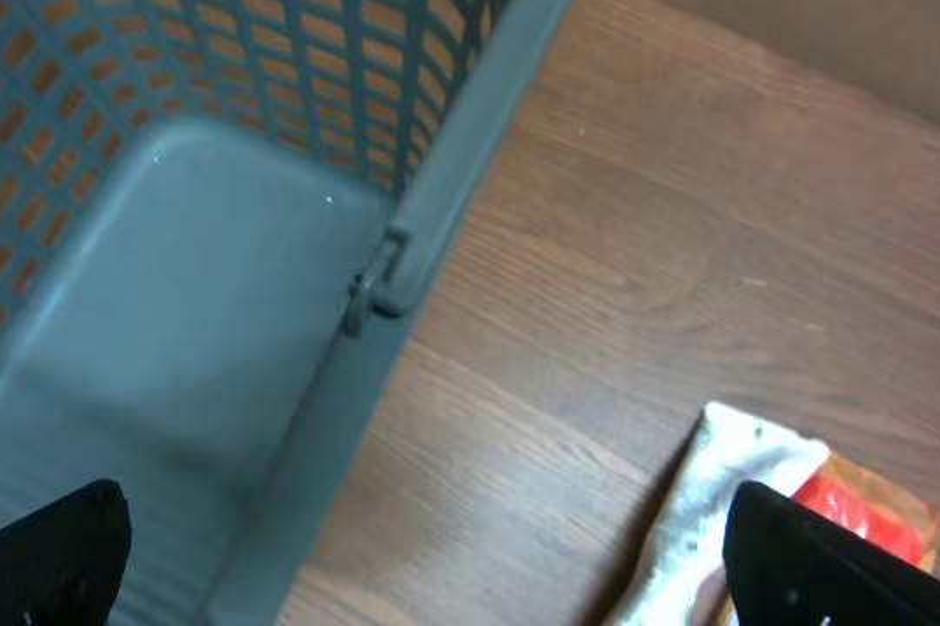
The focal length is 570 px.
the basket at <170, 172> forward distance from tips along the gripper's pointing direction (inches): 13.9
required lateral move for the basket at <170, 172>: left
